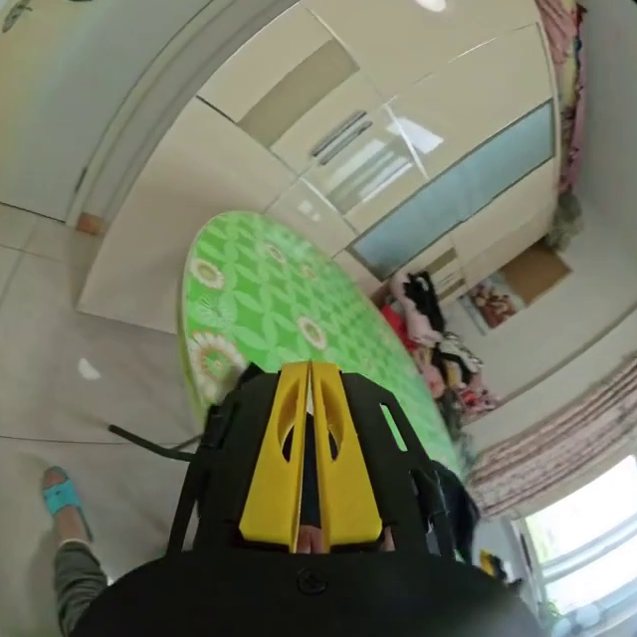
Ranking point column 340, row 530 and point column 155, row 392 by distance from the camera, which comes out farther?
point column 155, row 392
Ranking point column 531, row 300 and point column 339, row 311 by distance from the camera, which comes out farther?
point column 531, row 300
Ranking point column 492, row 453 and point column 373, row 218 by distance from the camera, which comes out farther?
point column 492, row 453
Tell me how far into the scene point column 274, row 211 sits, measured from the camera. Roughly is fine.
0.93 metres
